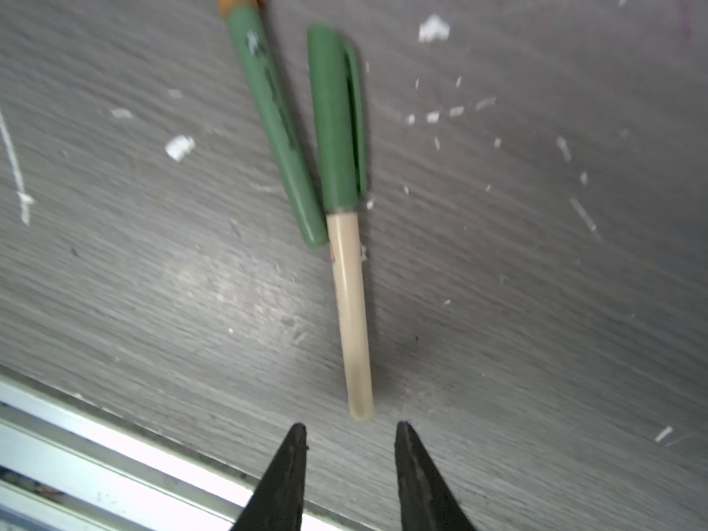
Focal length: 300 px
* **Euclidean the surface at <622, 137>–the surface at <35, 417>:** 11 in
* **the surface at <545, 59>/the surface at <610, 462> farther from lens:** the surface at <610, 462>
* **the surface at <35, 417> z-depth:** 5 in
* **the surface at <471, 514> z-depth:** 5 in
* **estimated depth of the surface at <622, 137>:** 4 in
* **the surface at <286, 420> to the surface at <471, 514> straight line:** 4 in
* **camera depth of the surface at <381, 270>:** 5 in
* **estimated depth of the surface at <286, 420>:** 5 in
